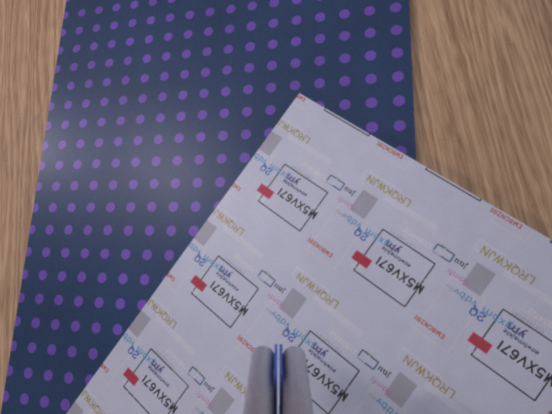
which nearer the book near <360, 291> or the spot at pixel <316, 22> ... the book near <360, 291>
the spot at pixel <252, 112> depth value ... 18.9 centimeters
depth reading for the spot at pixel <151, 243> ... 18.8 centimeters
the spot at pixel <338, 408> depth value ... 13.2 centimeters
depth reading for the spot at pixel <0, 154> ... 22.7 centimeters
est. distance the book near <360, 291> to the spot at pixel <429, 14> ... 15.1 centimeters
the spot at pixel <338, 408> to the spot at pixel <151, 243> straight line ... 12.4 centimeters
the spot at pixel <316, 22> to the spot at pixel <206, 56> straight line ... 6.7 centimeters
